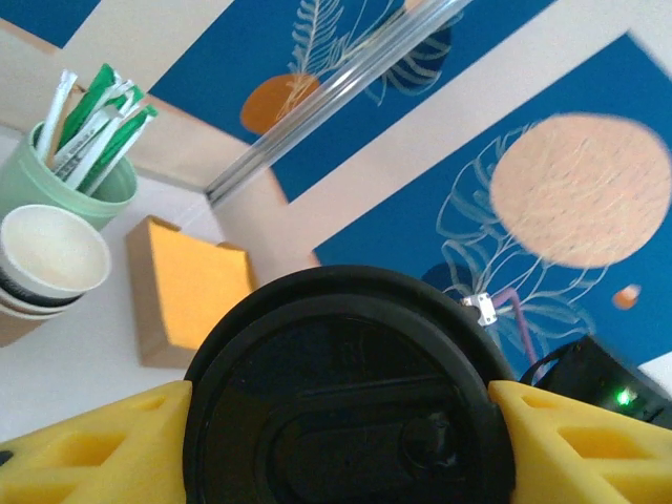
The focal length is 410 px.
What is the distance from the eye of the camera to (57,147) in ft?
1.327

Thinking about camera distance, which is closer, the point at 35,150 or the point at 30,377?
the point at 35,150

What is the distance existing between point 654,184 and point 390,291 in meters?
0.657

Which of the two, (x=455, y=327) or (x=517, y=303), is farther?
(x=517, y=303)

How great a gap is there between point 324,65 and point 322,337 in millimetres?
753

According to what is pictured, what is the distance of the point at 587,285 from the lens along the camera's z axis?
0.604m

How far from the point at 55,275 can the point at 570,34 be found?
764mm

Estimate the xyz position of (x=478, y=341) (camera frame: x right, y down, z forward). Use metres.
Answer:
(0.033, 0.021, 0.097)

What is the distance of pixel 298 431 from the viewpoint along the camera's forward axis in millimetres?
89

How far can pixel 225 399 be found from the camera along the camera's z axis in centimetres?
9.2

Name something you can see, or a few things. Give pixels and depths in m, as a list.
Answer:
- black lid (347, 389): 0.088 m

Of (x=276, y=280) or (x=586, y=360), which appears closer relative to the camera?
(x=276, y=280)

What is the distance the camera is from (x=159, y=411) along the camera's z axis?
7.8 centimetres

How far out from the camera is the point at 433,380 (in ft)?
0.279

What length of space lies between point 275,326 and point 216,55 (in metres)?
0.645

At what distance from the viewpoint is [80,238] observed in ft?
1.217

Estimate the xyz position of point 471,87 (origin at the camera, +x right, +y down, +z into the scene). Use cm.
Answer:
(23.2, -28.1, 70.5)

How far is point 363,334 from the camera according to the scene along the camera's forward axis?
9.1cm
